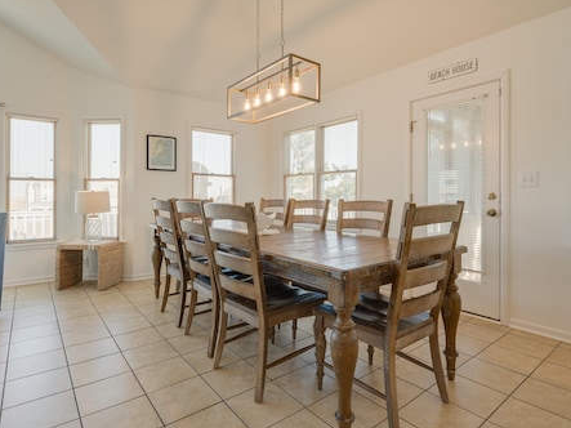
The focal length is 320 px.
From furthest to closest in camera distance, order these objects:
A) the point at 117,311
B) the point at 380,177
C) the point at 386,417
1. the point at 380,177
2. the point at 117,311
3. the point at 386,417

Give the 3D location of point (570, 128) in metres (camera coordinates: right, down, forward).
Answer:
(2.11, -0.64, 2.38)

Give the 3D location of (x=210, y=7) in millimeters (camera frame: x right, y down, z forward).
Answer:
(-766, -2123, 3208)

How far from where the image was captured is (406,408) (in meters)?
1.73

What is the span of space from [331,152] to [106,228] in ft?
10.5

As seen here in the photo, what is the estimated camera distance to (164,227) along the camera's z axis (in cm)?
276

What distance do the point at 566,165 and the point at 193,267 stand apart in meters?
2.84

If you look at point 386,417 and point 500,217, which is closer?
point 386,417

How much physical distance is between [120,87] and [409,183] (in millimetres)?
3770

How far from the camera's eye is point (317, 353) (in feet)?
6.21

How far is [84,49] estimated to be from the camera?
348 cm

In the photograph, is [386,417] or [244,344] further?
[244,344]

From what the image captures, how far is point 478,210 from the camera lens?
2.93 meters

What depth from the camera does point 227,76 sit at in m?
4.22

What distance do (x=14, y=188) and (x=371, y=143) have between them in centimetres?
437

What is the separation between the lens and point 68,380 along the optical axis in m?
1.95

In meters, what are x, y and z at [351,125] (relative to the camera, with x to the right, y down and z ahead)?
(0.84, -1.13, 4.08)

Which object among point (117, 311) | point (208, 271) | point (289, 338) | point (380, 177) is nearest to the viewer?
point (208, 271)

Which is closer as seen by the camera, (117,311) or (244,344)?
(244,344)

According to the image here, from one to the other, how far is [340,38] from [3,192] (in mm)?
4283

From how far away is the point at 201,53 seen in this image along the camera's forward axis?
3.77 metres

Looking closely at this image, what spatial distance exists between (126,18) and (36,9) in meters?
0.82

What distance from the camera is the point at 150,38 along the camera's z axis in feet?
11.3
